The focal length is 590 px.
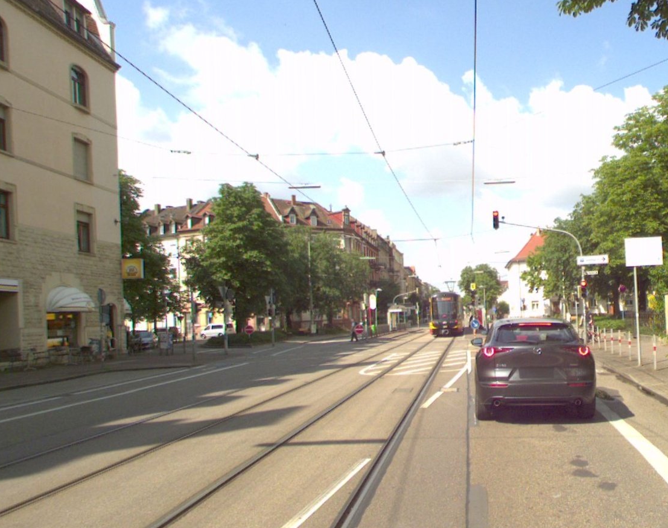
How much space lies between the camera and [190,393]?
15.7 metres

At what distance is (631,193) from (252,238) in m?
31.3

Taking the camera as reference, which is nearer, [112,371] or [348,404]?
[348,404]

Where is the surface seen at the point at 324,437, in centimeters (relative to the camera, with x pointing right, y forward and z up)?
(-5, 778, -222)

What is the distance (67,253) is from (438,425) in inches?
1050

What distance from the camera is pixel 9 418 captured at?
13.9 meters

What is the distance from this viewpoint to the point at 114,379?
23.4 metres

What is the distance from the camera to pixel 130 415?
39.5 feet

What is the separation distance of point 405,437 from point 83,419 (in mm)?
7373

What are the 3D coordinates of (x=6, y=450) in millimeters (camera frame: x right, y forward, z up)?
(-4215, 9370, -2561)

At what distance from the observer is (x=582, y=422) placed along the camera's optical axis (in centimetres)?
764

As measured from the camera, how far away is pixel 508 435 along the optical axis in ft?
24.4

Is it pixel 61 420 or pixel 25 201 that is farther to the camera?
pixel 25 201

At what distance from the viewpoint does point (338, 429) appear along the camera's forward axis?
8.24 meters

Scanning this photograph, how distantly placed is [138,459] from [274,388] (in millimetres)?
7346

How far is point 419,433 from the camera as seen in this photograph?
7501 mm

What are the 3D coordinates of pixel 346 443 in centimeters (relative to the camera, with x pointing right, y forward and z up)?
(22, 725, -218)

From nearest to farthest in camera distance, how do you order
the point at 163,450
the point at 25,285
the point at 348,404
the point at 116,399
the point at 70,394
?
the point at 163,450 < the point at 348,404 < the point at 116,399 < the point at 70,394 < the point at 25,285

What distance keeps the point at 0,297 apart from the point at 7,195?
4047 millimetres

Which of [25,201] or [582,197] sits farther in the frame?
[582,197]

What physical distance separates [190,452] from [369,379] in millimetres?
7975

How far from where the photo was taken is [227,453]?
740 centimetres

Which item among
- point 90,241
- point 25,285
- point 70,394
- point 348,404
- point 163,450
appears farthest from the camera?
point 90,241
